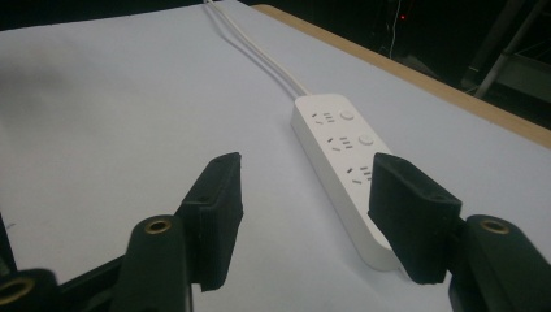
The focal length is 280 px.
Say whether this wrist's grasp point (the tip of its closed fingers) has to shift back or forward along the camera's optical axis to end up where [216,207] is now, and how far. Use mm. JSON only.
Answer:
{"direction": "back", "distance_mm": 43}

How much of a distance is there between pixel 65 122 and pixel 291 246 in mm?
276

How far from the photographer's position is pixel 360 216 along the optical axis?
212 millimetres

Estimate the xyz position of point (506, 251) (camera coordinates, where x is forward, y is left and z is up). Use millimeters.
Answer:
(58, -48, -20)

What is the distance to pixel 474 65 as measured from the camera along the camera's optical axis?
5.031 ft

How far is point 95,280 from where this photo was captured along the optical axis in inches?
2.37

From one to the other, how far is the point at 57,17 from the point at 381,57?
603mm

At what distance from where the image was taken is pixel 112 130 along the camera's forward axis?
0.992 feet

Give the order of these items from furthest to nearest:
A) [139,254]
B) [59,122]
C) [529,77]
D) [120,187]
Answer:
[529,77] > [59,122] > [120,187] > [139,254]

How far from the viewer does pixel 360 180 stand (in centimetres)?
23.8

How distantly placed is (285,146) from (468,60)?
175.8cm

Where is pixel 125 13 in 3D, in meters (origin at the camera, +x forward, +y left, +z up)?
(0.561, 0.299, 0.287)

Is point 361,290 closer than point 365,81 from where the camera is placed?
Yes

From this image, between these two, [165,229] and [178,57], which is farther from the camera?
[178,57]

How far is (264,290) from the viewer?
0.649 feet

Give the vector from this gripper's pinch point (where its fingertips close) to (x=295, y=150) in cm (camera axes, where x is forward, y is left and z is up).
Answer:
(19.4, -1.4, 1.6)

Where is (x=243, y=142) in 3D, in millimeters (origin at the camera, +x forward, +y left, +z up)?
(308, 33, 16)

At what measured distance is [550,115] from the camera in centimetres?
130.6

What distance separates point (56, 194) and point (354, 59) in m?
0.45

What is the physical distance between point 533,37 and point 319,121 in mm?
1555

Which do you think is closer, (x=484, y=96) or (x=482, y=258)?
(x=482, y=258)

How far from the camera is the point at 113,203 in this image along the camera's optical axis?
9.34 inches

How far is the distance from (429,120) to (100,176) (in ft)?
1.27

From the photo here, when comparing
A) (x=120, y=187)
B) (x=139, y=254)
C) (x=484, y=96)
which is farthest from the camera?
(x=484, y=96)

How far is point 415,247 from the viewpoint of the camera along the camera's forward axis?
0.247 feet

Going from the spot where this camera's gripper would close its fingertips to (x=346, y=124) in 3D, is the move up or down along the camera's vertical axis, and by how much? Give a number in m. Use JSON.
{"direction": "up", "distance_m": 0.043}

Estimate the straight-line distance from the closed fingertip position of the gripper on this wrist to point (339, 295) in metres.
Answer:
0.13
